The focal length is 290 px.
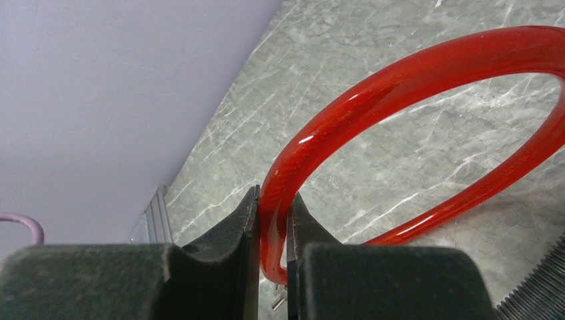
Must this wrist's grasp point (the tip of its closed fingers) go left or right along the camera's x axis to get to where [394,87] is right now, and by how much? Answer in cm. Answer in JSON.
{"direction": "right", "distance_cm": 3.3}

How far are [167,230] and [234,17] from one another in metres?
0.40

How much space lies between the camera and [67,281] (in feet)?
0.10

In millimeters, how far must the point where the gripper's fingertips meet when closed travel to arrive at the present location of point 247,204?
33

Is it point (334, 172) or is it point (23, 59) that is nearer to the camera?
point (334, 172)

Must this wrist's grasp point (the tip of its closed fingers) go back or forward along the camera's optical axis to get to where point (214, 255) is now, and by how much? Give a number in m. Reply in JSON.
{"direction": "back", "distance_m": 0.083}

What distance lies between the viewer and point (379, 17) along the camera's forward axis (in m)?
0.32

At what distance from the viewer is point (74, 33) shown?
40.9cm

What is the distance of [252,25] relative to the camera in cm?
49.9

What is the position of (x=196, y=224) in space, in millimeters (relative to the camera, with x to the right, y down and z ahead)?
(-148, 106, 468)

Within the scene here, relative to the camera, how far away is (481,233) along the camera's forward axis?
0.20 m

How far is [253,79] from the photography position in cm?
47.1

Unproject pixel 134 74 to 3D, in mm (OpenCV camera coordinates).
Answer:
(-251, -138, 470)

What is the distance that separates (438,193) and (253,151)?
25.4 cm

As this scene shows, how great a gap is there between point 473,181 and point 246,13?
43.5 centimetres

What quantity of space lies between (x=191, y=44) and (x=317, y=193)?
1.129ft

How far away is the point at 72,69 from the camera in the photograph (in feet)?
1.41

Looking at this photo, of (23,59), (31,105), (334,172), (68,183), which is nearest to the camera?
(334,172)

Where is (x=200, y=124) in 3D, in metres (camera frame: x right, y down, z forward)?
(-0.169, -0.066, 0.559)

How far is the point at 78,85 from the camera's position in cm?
44.7

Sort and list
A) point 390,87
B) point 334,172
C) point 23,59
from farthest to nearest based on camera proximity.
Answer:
point 23,59 > point 334,172 > point 390,87

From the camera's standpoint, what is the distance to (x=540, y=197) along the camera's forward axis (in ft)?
0.59

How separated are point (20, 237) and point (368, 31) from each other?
0.70 meters

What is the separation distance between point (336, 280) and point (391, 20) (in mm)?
333

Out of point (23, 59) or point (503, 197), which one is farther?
point (23, 59)

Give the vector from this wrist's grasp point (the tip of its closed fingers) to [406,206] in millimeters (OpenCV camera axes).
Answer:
(103, 20, 87)

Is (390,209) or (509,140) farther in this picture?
(390,209)
